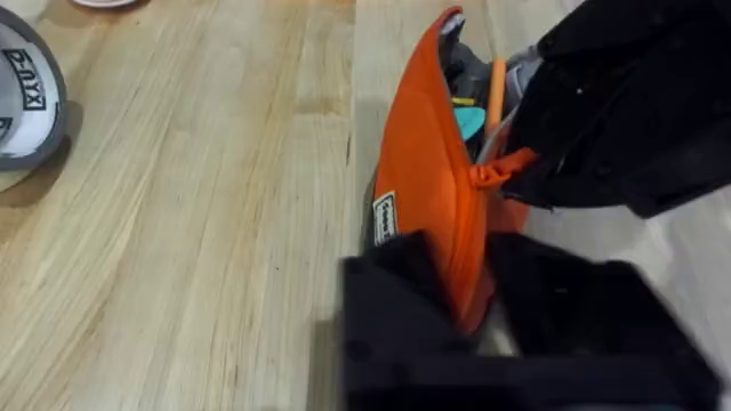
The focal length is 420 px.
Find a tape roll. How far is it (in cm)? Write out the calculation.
Pixel: (31, 79)
Edges: (33, 30), (33, 168)
Size in the image = 168 - 30 = 138 px
True size ≈ 8.6 cm
Distance from the camera = focal length × true size / size in the image = 420 × 8.6 / 138 = 26.2 cm
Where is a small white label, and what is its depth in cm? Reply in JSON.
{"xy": [384, 204], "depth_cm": 23.5}
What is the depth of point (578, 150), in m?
0.161
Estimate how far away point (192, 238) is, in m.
0.272
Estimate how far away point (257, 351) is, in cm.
24.0
